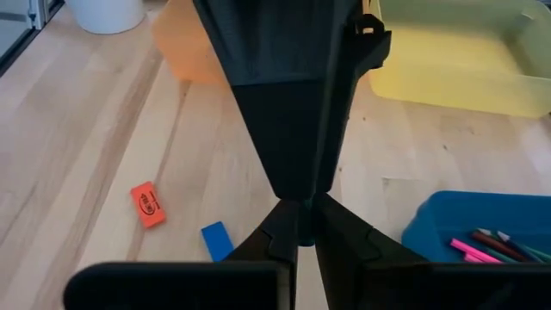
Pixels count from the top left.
> How much greater is the camera distance to the point at (399, 77) than to the point at (461, 226)?
Approximately 7.3 cm
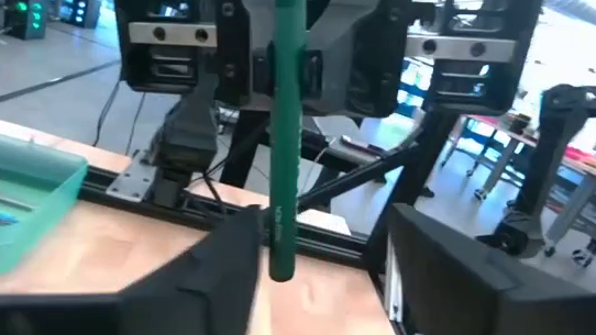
> How much greater is the camera distance to the point at (572, 270) than to the point at (164, 160)?
Approximately 275.9 cm
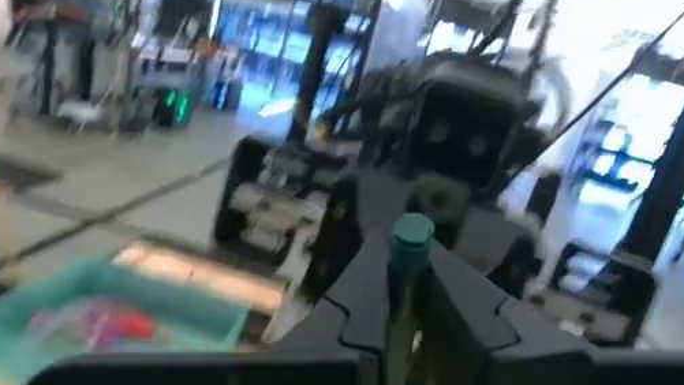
> How much greater is the camera distance to the point at (601, 290) than to the point at (453, 276)?
Approximately 11.4 cm
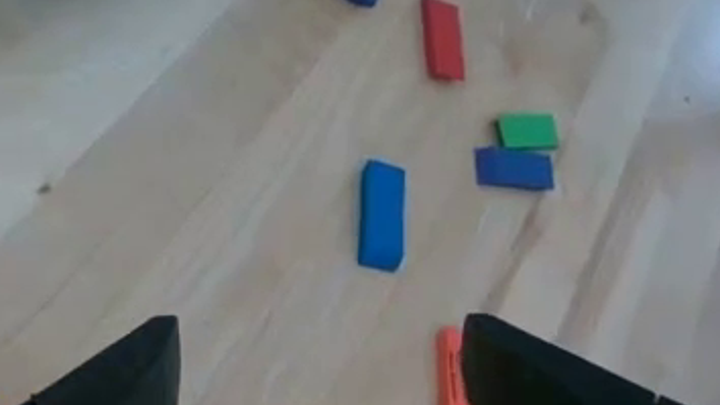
> How much greater is the camera distance to the point at (326, 202) than to the point at (499, 401)?
Approximately 20.5 cm
